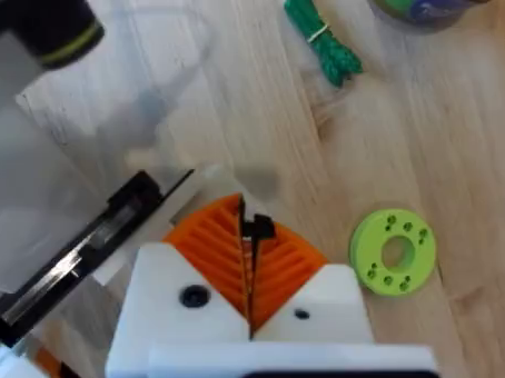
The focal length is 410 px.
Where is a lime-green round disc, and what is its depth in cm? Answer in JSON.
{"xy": [395, 281], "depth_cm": 40.9}
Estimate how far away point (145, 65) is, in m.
0.374
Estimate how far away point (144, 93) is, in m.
0.375
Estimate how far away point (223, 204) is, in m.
0.181
